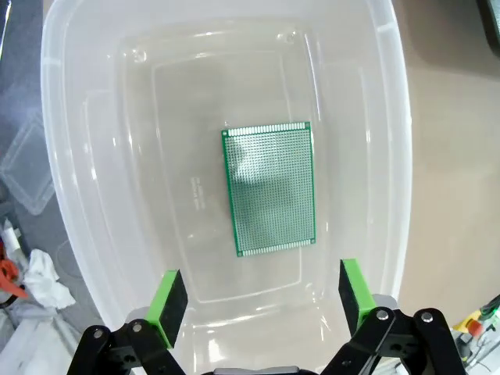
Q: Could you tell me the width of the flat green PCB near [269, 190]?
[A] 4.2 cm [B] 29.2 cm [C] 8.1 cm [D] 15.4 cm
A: [C] 8.1 cm
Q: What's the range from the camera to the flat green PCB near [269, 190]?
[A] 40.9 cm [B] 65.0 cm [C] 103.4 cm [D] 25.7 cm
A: [D] 25.7 cm
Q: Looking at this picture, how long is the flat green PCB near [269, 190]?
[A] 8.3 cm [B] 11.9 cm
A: [B] 11.9 cm
